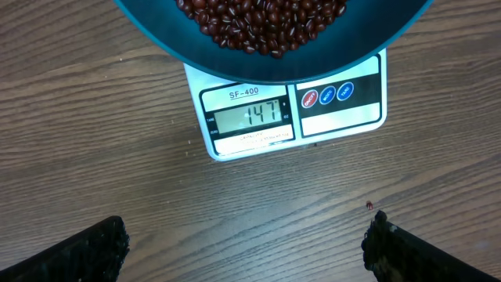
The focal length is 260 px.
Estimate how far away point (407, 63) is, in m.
0.22
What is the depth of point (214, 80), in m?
0.19
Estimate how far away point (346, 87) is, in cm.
20.2
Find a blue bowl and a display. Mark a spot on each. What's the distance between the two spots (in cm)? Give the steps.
Blue bowl: at (376, 19), depth ≈ 13.6 cm
Display: at (254, 114), depth ≈ 20.5 cm
Offset across the image ≈ 7.9 cm
Depth offset = 20.5 − 13.6 = 6.9 cm
Total distance = √(offset across the image² + depth offset²) = √(7.9² + 6.9²) = 10.5 cm
